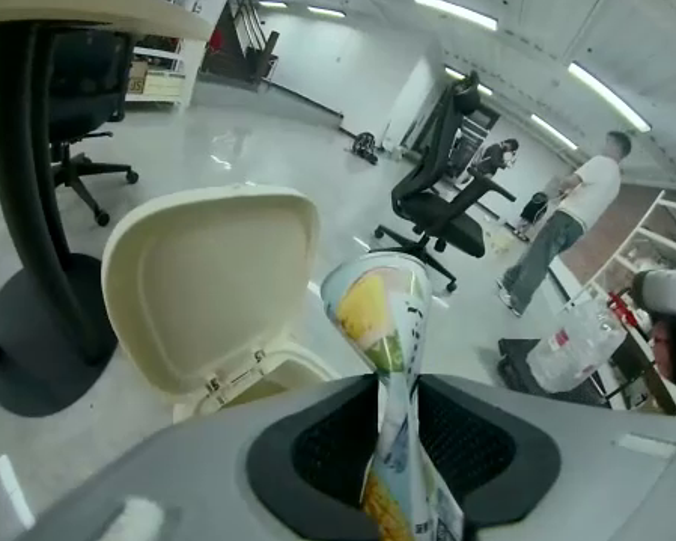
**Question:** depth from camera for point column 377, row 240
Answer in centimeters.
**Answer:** Roughly 153.4 centimeters from the viewpoint.

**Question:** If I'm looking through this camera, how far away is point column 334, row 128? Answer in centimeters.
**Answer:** Looks like 463.5 centimeters.

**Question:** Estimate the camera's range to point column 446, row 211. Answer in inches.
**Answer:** Depth: 35.2 inches.

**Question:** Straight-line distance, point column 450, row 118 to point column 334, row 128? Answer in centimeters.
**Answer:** It comes to 456.3 centimeters.

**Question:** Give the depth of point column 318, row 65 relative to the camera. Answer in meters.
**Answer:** Approximately 4.321 meters.

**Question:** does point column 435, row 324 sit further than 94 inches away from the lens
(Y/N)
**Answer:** N

